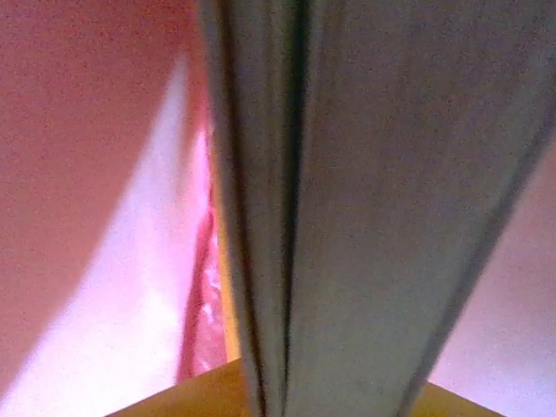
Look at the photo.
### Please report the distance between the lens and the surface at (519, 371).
0.153 m

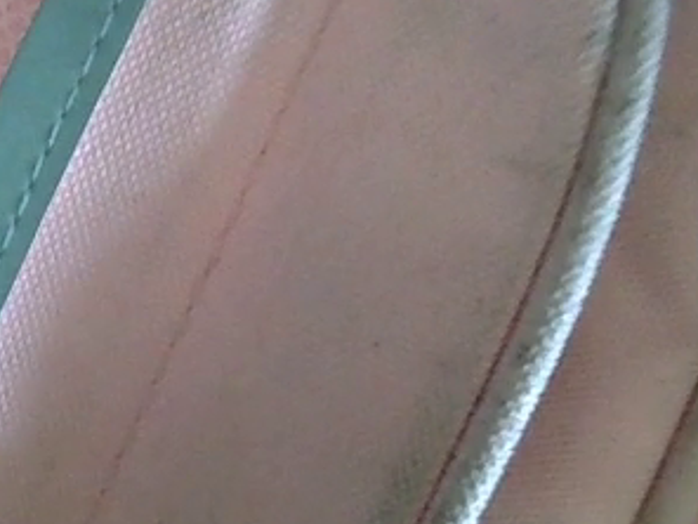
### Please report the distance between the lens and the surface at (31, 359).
0.097 m

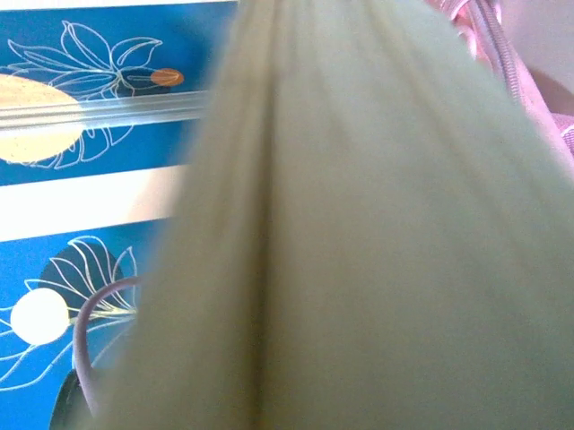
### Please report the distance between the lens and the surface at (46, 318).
0.643 m

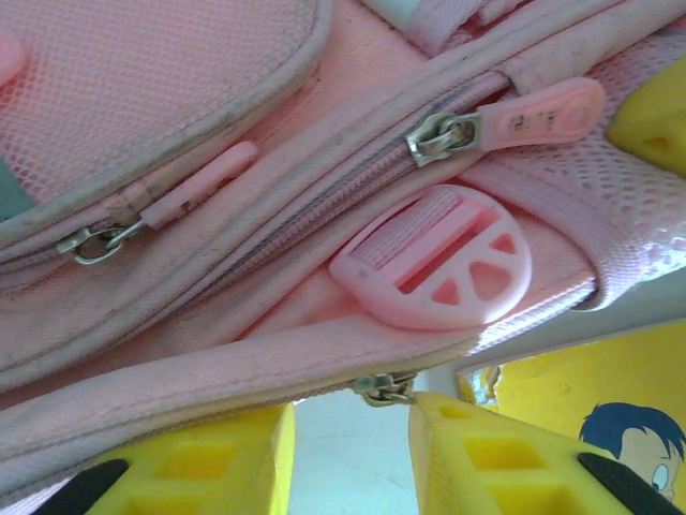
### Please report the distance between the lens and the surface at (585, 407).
0.181 m

